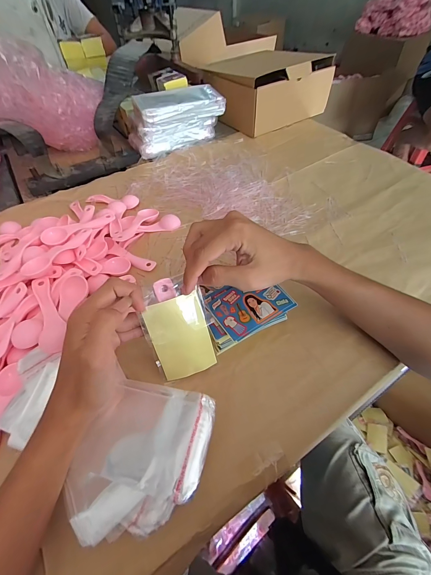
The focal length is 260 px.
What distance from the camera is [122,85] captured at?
1.986 ft

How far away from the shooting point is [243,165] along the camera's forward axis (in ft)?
1.821

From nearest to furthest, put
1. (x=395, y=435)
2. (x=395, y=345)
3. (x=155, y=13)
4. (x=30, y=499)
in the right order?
(x=30, y=499), (x=395, y=345), (x=155, y=13), (x=395, y=435)

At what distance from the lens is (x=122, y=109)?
642 millimetres

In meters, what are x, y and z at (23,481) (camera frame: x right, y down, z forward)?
(-0.140, 0.142, 0.193)

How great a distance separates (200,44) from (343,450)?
124.7cm

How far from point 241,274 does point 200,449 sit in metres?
0.157

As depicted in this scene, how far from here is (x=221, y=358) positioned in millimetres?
308

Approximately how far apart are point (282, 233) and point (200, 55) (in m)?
0.890

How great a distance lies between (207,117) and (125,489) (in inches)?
28.08

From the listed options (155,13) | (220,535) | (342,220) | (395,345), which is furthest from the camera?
(220,535)

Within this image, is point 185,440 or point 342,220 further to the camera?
point 342,220

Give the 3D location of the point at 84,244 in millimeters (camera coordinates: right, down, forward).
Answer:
(-191, -63, 385)

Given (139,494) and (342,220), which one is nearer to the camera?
(139,494)

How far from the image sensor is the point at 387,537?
0.422 meters

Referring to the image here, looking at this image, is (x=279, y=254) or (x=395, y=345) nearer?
(x=279, y=254)

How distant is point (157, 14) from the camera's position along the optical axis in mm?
695

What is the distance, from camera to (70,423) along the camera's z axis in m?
0.208

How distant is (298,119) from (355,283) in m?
0.617

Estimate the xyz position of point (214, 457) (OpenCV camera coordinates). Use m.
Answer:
(-0.001, 0.165, 0.256)

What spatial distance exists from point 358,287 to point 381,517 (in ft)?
1.449

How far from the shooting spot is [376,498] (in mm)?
462

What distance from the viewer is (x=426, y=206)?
0.460 meters
